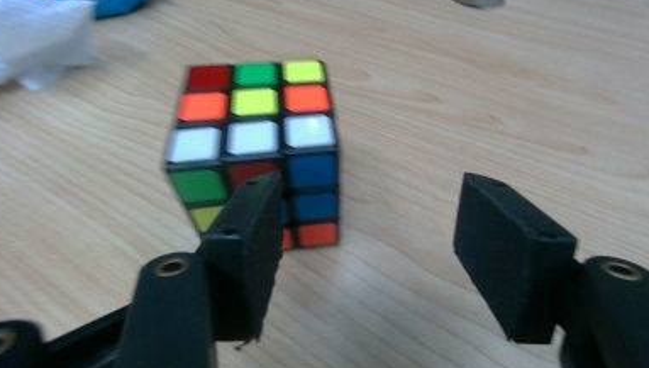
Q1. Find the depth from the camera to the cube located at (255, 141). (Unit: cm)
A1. around 11.4 centimetres

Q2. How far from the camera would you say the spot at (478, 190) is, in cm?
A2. around 8.6 centimetres

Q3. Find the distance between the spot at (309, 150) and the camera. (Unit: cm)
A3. around 11.7 centimetres

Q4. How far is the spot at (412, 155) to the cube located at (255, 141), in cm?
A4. around 10.6 centimetres

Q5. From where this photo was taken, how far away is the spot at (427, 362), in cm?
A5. around 12.8 centimetres

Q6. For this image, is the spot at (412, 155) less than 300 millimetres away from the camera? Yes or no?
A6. yes

